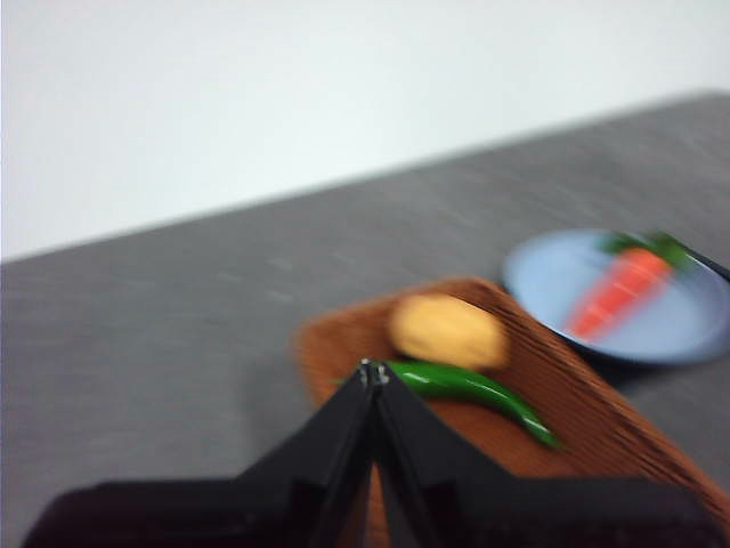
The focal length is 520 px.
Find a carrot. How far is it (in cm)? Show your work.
Position in the image: (637, 274)
Edge pixels: (599, 280), (633, 308)
Apparent size = √((633 − 599)² + (308 − 280)²) = 44 px
Actual size ≈ 4.1 cm
Depth = focal length × actual size ÷ apparent size = 520 × 4.1 ÷ 44 = 48.5 cm
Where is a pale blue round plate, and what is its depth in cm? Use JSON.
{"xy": [680, 328], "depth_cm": 48.7}
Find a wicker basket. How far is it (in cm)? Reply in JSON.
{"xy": [609, 440], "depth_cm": 35.1}
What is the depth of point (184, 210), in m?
0.783
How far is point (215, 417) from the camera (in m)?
0.455
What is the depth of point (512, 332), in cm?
44.0
